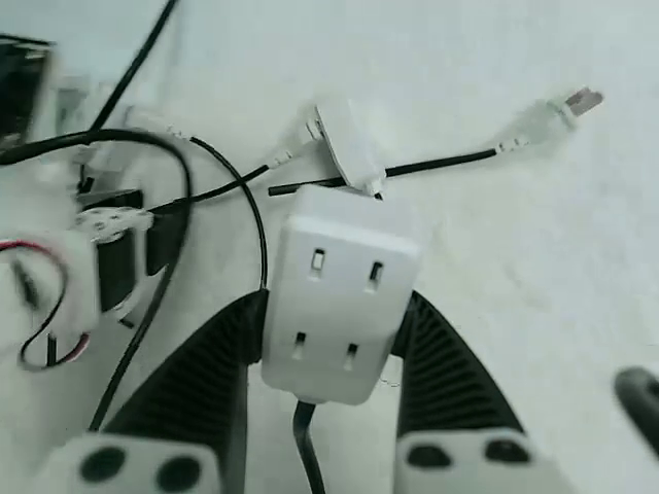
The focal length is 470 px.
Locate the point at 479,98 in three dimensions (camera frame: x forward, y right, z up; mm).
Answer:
(261, 86, 79)

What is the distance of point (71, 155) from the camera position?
1.071 ft

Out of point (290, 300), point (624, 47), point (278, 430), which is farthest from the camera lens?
point (278, 430)

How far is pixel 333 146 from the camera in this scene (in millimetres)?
274

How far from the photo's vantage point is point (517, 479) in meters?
0.068

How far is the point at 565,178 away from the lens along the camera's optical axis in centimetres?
25.0

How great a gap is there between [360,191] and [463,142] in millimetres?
65

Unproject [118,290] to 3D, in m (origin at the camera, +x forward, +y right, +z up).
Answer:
(0.234, -0.102, -0.025)

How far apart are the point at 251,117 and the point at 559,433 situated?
0.259 meters

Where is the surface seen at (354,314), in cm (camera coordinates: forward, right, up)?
(11.5, 0.8, -1.8)

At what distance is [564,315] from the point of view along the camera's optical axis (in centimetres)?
25.4

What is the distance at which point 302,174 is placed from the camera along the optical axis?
0.960ft

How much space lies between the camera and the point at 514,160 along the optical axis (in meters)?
0.256

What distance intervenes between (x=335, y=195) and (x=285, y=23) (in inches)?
8.31

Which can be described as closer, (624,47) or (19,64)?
(624,47)

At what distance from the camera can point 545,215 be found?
0.253 metres

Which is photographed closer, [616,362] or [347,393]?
[347,393]

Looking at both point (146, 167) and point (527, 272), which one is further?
point (146, 167)

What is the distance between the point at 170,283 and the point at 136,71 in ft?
0.482

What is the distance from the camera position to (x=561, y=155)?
250mm

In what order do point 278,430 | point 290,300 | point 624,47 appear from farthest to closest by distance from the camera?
point 278,430, point 624,47, point 290,300

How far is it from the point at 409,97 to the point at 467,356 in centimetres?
20.3

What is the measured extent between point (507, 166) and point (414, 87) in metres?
0.069
